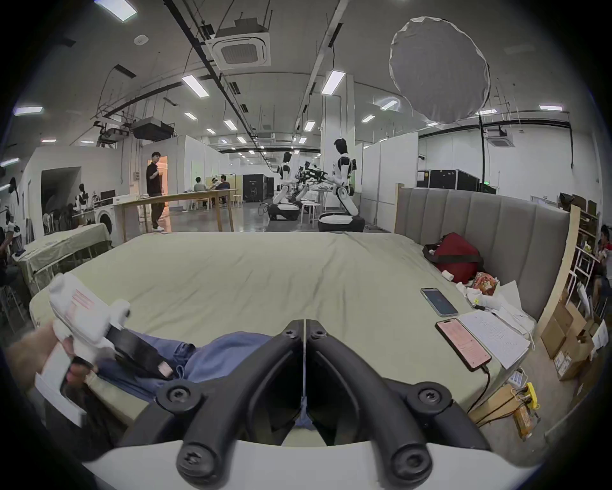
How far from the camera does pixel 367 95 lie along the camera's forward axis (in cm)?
511.9

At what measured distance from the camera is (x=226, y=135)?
265.89 inches

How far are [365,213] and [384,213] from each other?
0.715 meters

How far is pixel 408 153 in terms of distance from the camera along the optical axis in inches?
91.66

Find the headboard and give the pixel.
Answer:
(480, 218)

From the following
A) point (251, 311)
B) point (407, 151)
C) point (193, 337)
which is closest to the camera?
point (193, 337)

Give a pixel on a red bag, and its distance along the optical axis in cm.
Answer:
(457, 251), 55.8 cm

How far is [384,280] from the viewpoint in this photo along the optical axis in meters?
0.569

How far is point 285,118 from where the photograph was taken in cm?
703.4

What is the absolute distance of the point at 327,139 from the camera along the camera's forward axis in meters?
5.406

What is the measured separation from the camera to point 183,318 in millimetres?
340

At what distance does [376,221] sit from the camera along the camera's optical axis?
344.7 cm

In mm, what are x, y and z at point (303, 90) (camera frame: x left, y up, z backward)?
(109, 5850, -5204)

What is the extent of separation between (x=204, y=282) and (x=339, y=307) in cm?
41.4

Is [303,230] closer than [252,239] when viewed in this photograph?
No

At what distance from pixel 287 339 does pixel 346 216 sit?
270.6cm

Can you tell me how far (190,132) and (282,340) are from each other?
887.7 centimetres

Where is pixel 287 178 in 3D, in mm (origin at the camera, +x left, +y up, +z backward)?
(411, 1429, -3705)

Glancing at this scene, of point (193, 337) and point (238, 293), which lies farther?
point (238, 293)
